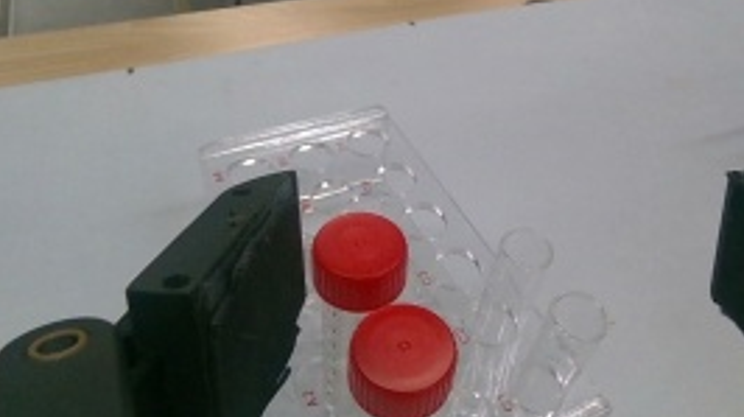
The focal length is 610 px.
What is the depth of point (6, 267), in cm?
26.9
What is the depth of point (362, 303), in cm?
12.9
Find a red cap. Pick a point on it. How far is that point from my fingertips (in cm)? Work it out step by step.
Where the fingertips would meet: pixel (501, 212), depth ~ 11.2 cm
Red cap: pixel (404, 340), depth ~ 11.7 cm
Ahead = object depth - fingertip depth = 11.7 - 11.2 = 0.5 cm
Right of the fingertips ~ -1.8 cm
Down from the fingertips ~ 2.5 cm
Distance = sqrt(ahead**2 + right**2 + down**2) = sqrt(0.5**2 + (-1.8)**2 + 2.5**2) = 3.1 cm
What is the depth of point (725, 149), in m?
0.39
